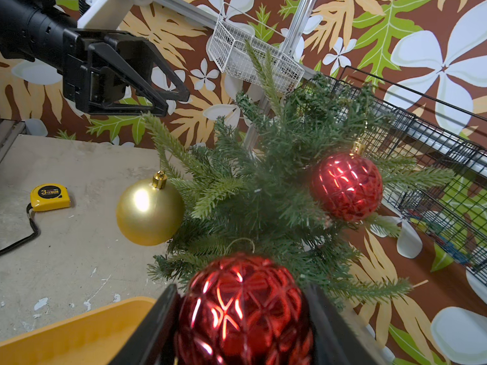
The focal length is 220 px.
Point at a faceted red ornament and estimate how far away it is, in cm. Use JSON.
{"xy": [243, 319], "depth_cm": 6.9}
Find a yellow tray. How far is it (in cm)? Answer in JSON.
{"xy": [82, 341], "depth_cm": 29.2}
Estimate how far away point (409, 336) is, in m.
0.449
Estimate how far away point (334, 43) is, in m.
0.635
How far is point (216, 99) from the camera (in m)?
0.798
